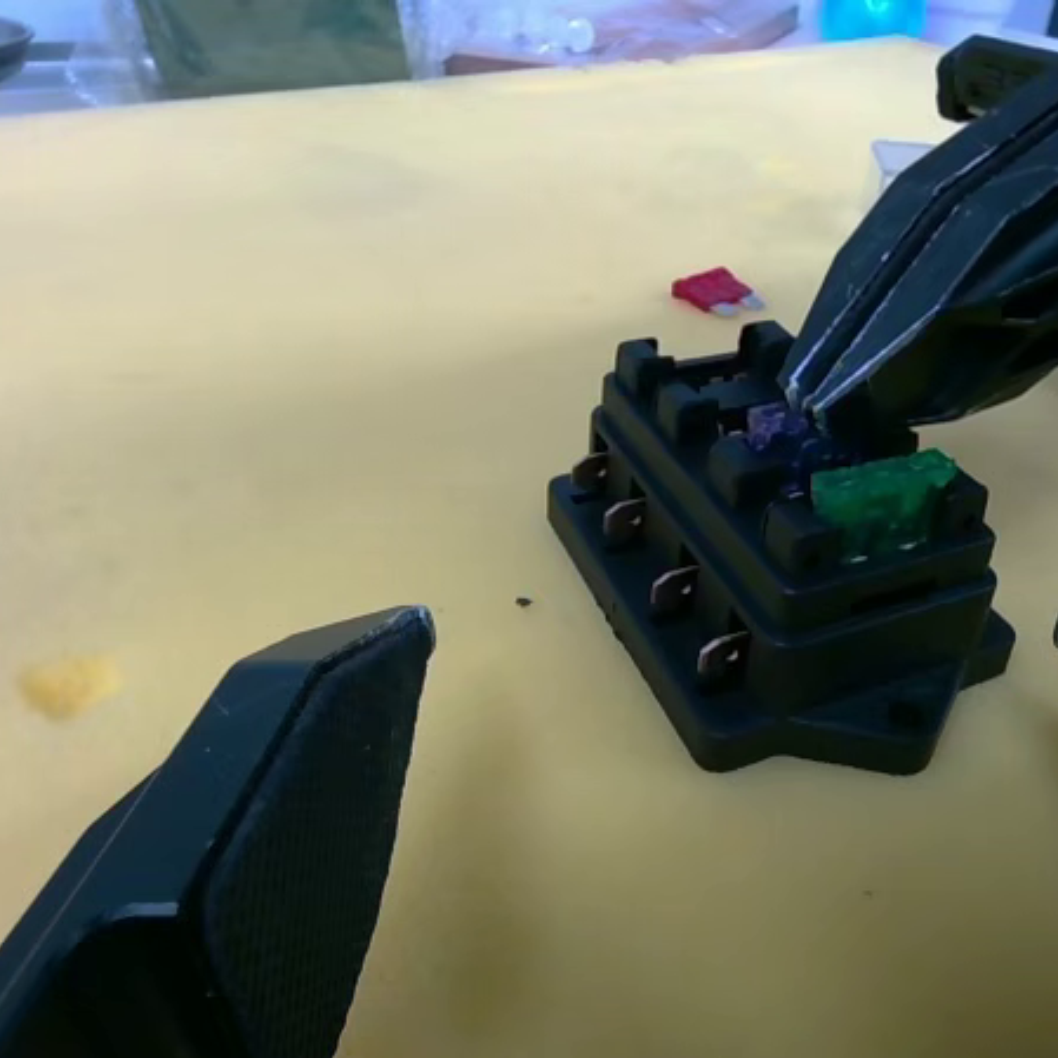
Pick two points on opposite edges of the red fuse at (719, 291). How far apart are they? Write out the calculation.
Actual size ≈ 2.2 cm
Endpoints: (672, 291), (752, 291)
Size in pixels = 752 - 672 = 80 px
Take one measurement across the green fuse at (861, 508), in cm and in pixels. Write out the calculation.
Actual size ≈ 1.6 cm
Endpoints: (820, 517), (935, 494)
Size in pixels = sqrt((935 - 820)^2 + (517 - 494)^2) = 117 px
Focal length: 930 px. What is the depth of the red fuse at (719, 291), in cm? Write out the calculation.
Distance = focal length * actual size / size in pixels = 930 * 2.2 / 80 = 25.6 cm
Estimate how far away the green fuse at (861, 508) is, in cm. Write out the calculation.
Distance = focal length * actual size / size in pixels = 930 * 1.6 / 117 = 12.7 cm
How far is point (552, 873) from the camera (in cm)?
11.4
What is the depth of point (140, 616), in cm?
15.0
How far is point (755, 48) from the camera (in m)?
0.58
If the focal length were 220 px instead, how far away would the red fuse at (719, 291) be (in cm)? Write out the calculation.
Distance = focal length * actual size / size in pixels = 220 * 2.2 / 80 = 6.1 cm
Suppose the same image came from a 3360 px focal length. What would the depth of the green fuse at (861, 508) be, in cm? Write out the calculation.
Distance = focal length * actual size / size in pixels = 3360 * 1.6 / 117 = 45.9 cm
